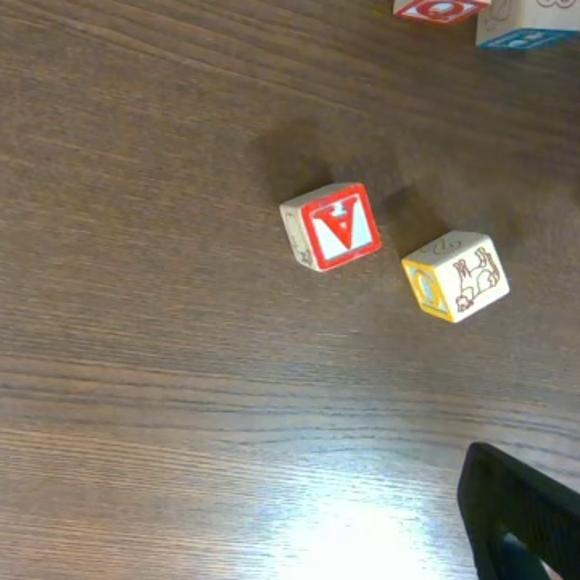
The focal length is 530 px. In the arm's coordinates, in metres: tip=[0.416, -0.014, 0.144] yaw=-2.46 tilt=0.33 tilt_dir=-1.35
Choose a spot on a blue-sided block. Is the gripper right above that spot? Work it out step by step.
Blue-sided block: pixel (529, 39)
Going straight down, the gripper lands at: (165, 311)
Gap right in the picture ≈ 0.162 m
Gap up in the picture ≈ 0.125 m
Picture right, in the arm's axes = (cos(yaw), sin(yaw)) = (cos(-2.46), sin(-2.46)) = (-0.777, -0.630)
Picture up, in the arm's axes = (-sin(yaw), cos(yaw)) = (0.630, -0.777)
Move = gap right × picture right + gap up × picture up = 0.162 × (-0.777, -0.630) + 0.125 × (0.630, -0.777) = (-0.047, -0.199) m
New position = tip + move = (0.416, -0.014) + (-0.047, -0.199) = (0.369, -0.213) m
Distance to move = √((-0.047)² + (-0.199)²) = 0.204 m
Lined up (within 0.02 m)? 0.204 ≥ 0.02, so no
